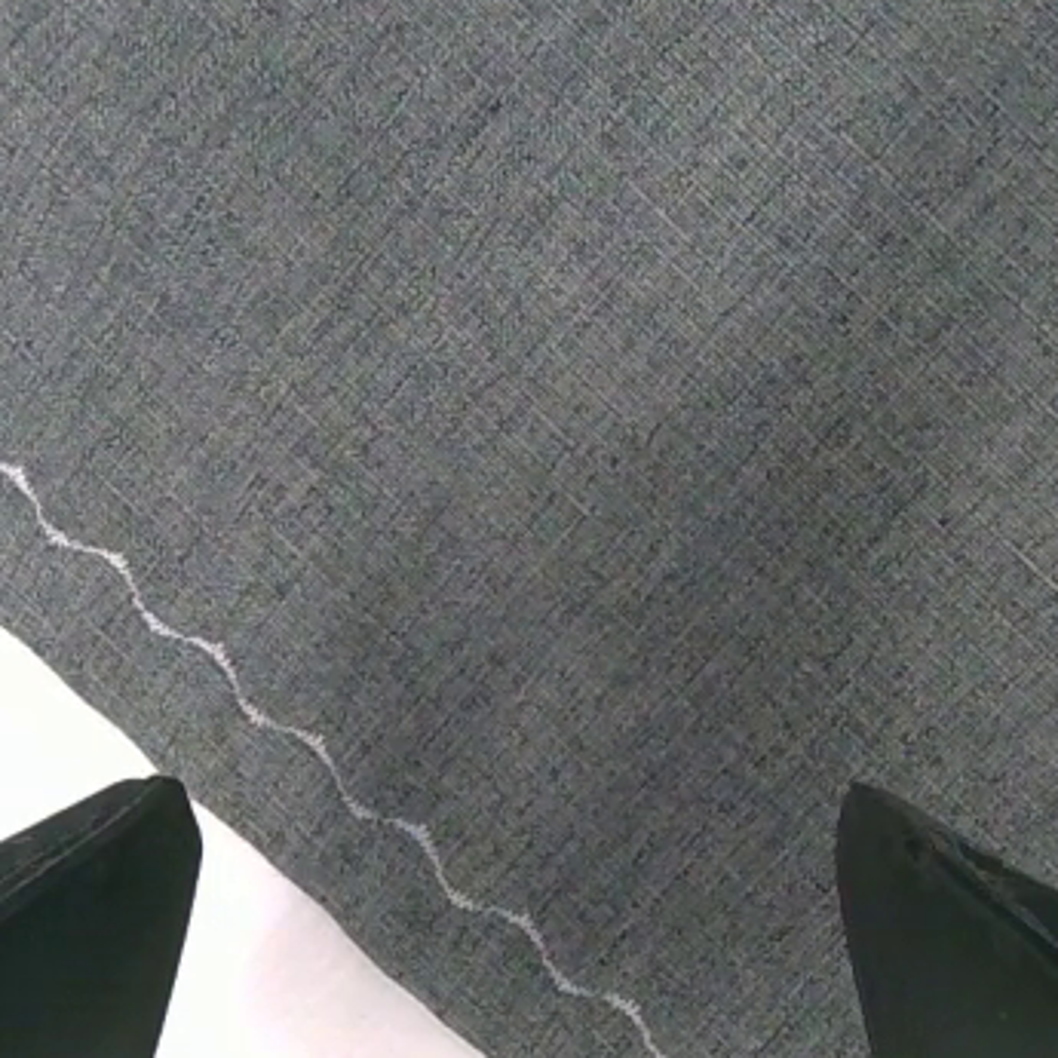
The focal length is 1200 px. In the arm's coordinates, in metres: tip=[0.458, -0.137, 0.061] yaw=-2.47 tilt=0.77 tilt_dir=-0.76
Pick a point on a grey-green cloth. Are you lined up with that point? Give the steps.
Grey-green cloth: at (679, 375)
Spot straight below the gripper: (550, 738)
Error right in the picture ~ 0.019 m
Error up in the picture ~ 0.058 m
Picture right, in the arm's axes = (cos(yaw), sin(yaw)) = (cos(-2.47), sin(-2.47)) = (-0.783, -0.622)
Picture up, in the arm's axes = (-sin(yaw), cos(yaw)) = (0.622, -0.783)
Move = error right * picture right + error up * picture up = 0.019 * (-0.783, -0.622) + 0.058 * (0.622, -0.783) = (0.021, -0.057) m
Goal = tip + move = (0.458, -0.137) + (0.021, -0.057) = (0.479, -0.194) m
Length of the move = sqrt(0.021**2 + (-0.057)**2) = 0.061 m
Lined up (within 0.02 m)? 0.061 >= 0.02, so no
